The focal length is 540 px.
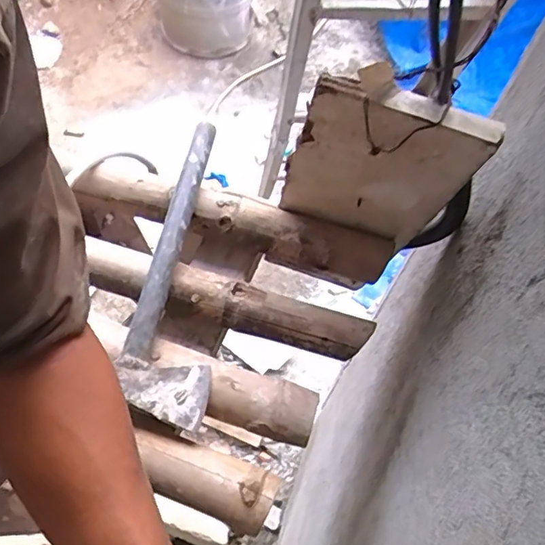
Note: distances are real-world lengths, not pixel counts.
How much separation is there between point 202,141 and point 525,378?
36.4 cm

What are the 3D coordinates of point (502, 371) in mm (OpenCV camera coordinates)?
(130, 56, 303)

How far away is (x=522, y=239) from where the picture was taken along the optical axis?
331 mm

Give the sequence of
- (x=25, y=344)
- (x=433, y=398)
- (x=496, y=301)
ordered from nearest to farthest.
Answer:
(x=25, y=344)
(x=496, y=301)
(x=433, y=398)

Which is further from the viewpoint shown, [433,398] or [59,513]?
[433,398]

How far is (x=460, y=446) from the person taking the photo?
0.335 m

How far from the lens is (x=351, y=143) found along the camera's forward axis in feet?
1.331

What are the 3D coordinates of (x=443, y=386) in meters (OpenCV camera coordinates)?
(0.132, 0.088, 0.413)

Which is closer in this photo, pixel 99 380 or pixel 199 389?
pixel 99 380

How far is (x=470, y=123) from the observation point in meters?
0.360

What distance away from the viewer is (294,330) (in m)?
0.471

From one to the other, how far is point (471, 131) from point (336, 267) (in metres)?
0.185

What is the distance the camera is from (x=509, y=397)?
0.930 feet

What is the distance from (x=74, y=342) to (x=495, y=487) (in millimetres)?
245

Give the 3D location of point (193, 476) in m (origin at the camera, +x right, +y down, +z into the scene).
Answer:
(-0.059, 0.154, 0.407)

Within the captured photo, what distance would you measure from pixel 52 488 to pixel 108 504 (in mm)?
33

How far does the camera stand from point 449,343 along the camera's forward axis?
0.431m

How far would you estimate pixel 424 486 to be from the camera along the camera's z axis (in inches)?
15.13

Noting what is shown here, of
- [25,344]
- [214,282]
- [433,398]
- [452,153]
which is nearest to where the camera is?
[25,344]

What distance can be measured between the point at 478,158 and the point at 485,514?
9.27 inches

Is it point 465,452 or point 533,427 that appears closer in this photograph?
point 533,427

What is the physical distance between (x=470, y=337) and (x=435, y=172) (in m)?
0.124

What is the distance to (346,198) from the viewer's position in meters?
0.482
